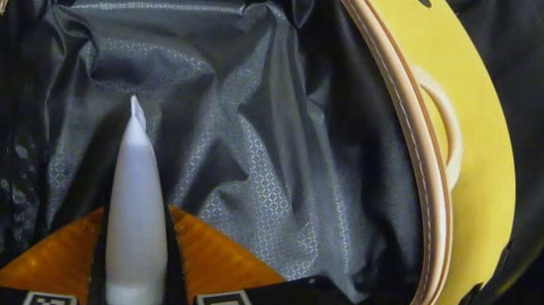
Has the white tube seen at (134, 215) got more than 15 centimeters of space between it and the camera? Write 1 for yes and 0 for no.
0
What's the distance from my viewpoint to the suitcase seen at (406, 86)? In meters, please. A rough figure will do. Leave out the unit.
0.17
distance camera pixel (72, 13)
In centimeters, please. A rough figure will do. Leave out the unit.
14
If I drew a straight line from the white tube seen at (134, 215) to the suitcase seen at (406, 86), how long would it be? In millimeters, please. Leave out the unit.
155
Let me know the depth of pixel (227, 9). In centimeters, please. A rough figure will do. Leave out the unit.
20
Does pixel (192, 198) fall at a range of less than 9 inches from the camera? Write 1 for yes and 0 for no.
1
